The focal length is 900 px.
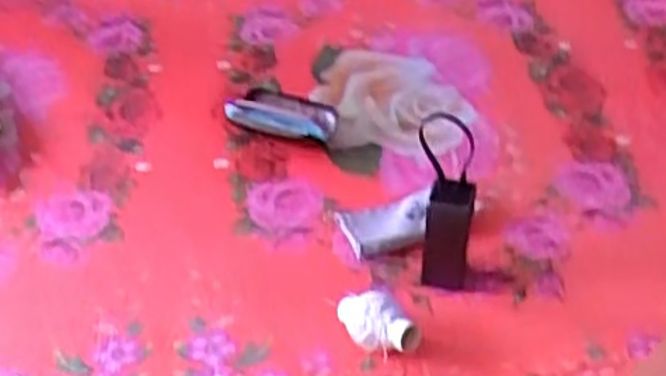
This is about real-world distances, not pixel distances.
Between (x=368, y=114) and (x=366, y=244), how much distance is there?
0.29 meters

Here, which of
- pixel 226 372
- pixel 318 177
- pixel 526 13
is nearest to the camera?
pixel 226 372

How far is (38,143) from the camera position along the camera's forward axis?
126.5 centimetres

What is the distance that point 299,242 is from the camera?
1.12m

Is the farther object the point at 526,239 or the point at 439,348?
the point at 526,239

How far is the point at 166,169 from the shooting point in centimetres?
122.1

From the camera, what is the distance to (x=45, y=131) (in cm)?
127.9

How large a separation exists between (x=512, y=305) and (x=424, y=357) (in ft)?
0.44

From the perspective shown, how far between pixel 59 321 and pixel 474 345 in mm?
464

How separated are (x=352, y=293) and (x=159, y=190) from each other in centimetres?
32.9

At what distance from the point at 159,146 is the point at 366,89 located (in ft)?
1.08

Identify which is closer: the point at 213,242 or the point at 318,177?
the point at 213,242

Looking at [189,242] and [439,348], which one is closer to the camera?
[439,348]

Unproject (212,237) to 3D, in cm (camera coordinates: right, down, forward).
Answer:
(-14.7, 6.1, 108.7)

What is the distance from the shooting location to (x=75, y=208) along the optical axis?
3.749 ft

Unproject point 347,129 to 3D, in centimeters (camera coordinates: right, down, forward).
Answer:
(1.9, -8.0, 126.8)

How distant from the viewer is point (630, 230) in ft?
3.73

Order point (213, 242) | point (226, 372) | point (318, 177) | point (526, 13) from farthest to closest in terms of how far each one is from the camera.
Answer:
point (526, 13), point (318, 177), point (213, 242), point (226, 372)

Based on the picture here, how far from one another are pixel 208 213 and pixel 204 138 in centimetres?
13.4

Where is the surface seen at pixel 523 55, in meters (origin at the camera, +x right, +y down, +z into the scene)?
(0.295, -0.204, 1.430)

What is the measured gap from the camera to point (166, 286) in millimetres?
1038

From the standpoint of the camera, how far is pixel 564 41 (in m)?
1.50

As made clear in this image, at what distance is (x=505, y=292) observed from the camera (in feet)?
3.42
